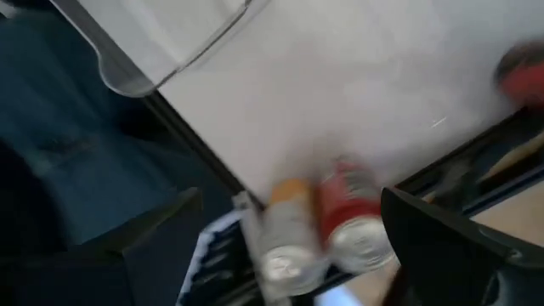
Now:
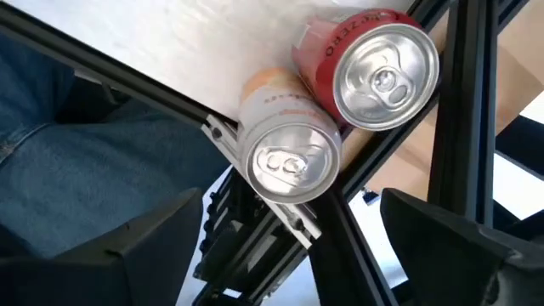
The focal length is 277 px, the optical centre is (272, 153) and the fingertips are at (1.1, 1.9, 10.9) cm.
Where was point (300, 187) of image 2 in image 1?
[291, 284]
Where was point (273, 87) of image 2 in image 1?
[296, 205]
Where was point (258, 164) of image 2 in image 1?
[269, 260]
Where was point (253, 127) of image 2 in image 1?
[274, 236]
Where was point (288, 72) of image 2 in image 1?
[311, 189]
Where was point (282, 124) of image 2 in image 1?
[294, 242]
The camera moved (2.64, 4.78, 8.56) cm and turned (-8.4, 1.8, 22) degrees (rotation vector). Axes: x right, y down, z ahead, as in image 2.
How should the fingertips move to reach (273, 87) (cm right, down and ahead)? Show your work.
Same point in image 1: (296, 205)
Lens distortion: small
With the camera's turn undone = (296, 205) rotated by (8.4, -1.8, -22) degrees = (297, 154)
Disparity in y = 154 - 87 = 67 px
Pixels from centre = 154 - 153 = 1 px
Depth = (focal length × move down - pixels from centre × move ahead) / disparity = (277 × 4.78 - 1 × 8.56) / 67 = (1324.06 - 8.56) / 67 = 1315.5 / 67 = 19.6 cm
Right of the camera = (x - centre x) × depth / focal length = (273 - 272) × 19.6 / 277 = 0.1 cm
Down from the camera = (y - centre y) × depth / focal length = (87 - 153) × 19.6 / 277 = -4.7 cm
Offset = (right, down, depth) - fingertips = (0.1, -4.7, 19.6) - (1.1, 1.9, 10.9) = (-1.0, -6.6, 8.7) cm
Between the fingers? no
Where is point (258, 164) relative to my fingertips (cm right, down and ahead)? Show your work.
Same point in image 1: (269, 260)
Lens distortion: small
With the camera's turn undone = (269, 260) rotated by (8.4, -1.8, -22) degrees = (292, 212)
Disparity in y = 212 - 164 = 48 px
Pixels from centre = 212 - 153 = 59 px
Depth = (focal length × move down - pixels from centre × move ahead) / disparity = (277 × 4.78 - 59 × 8.56) / 48 = (1324.06 - 505.04) / 48 = 819.02 / 48 = 17.1 cm
Right of the camera = (x - centre x) × depth / focal length = (258 - 272) × 17.1 / 277 = -0.9 cm
Down from the camera = (y - centre y) × depth / focal length = (164 - 153) × 17.1 / 277 = 0.7 cm
Offset = (right, down, depth) - fingertips = (-0.9, 0.7, 17.1) - (1.1, 1.9, 10.9) = (-2.0, -1.2, 6.2) cm
Between the fingers? no
